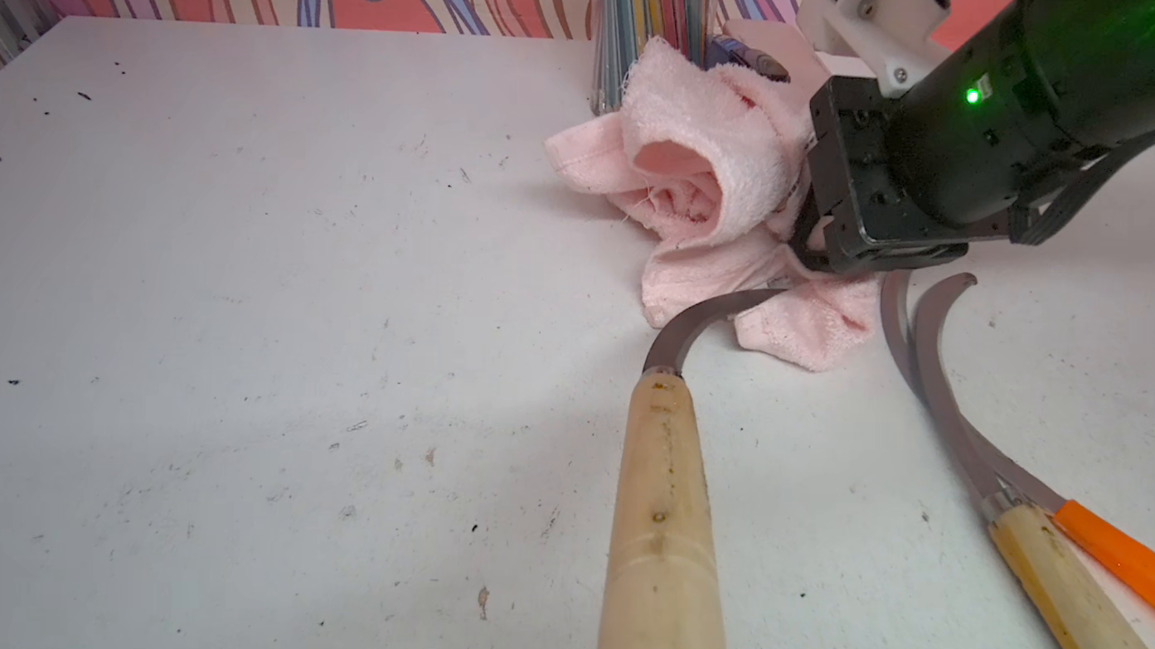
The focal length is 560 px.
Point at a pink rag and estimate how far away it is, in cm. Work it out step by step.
Location: (696, 156)
Endpoints: (634, 65), (822, 370)
Size in the image = √((822 - 634)² + (370 - 65)²) = 358 px
True size ≈ 16.4 cm
Depth = focal length × true size / size in the image = 560 × 16.4 / 358 = 25.7 cm
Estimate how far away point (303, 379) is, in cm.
24.7
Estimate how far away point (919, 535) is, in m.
0.231
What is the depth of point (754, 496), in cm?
23.4
